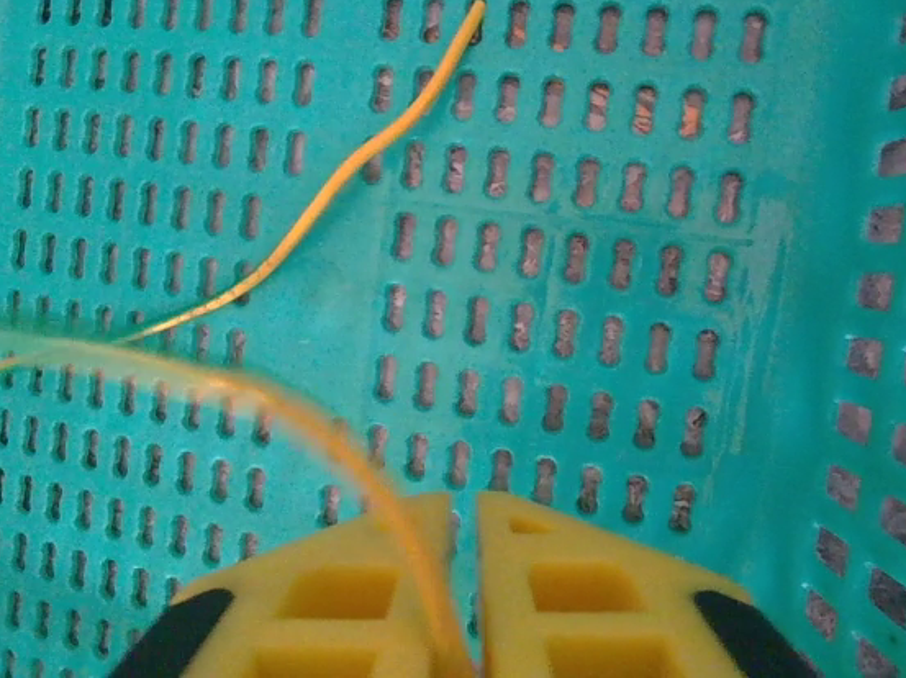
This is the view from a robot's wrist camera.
I'm trying to aim at the teal basket at (644,292) — tell me the sideways and up/down shift.
[1] left by 3.4 cm, up by 1.8 cm [2] right by 3.4 cm, up by 1.8 cm
=> [2] right by 3.4 cm, up by 1.8 cm
How far must the end effector move forward until its tips are level with the teal basket at (644,292)?
[1] 19.4 cm [2] 4.1 cm [3] 9.0 cm [4] 42.0 cm
=> [2] 4.1 cm
